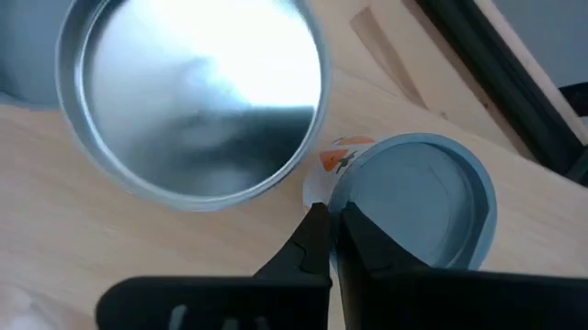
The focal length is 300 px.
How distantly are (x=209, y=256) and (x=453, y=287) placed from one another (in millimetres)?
170

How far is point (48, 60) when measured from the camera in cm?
17.0

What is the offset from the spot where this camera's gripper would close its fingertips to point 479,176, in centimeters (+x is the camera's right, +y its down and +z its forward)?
(6.0, -1.5, 0.5)

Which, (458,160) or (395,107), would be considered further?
(395,107)

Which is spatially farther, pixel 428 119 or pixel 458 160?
pixel 428 119

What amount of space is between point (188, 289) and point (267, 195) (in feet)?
0.492

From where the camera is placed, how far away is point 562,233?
19.8cm

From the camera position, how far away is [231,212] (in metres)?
0.183

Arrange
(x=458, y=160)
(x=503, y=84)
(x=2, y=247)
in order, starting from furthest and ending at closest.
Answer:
(x=503, y=84), (x=2, y=247), (x=458, y=160)

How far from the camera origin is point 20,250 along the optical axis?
0.177 meters

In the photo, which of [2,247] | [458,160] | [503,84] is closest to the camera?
[458,160]

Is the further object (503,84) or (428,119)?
(503,84)

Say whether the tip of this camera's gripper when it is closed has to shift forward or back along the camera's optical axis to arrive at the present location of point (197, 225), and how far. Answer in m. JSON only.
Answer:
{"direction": "forward", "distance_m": 0.073}

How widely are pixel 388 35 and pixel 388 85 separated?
0.039 meters

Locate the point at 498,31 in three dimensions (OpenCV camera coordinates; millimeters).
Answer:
(155, -104, 225)

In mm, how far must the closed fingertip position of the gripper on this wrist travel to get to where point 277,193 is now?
78

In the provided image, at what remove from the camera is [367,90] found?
184 mm

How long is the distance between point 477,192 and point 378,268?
0.080 metres

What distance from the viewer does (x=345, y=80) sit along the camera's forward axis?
7.19 inches

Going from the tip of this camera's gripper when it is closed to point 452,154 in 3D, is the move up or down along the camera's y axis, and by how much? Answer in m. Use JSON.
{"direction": "up", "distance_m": 0.023}

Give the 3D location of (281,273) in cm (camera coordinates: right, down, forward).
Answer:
(-0.3, 2.1, 5.8)

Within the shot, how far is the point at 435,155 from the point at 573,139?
180 millimetres

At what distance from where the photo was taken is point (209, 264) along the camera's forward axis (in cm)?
18.4

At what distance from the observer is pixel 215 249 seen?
183 mm

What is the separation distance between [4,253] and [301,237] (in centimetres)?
20.5

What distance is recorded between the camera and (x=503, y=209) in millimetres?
193

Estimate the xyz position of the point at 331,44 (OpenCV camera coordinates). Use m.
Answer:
(0.027, -0.094, 0.228)
